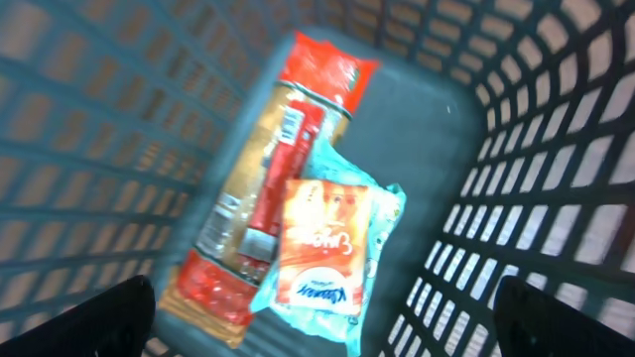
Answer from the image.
- Can you see whether the spot at (266, 166) or the spot at (43, 124) is farther from the camera?
= spot at (266, 166)
- Tell me if the spot at (136, 128) is nearer to the camera than 0.1 m.
= No
- Under 0.4 m from the camera, the spot at (398, 203)?
= Yes
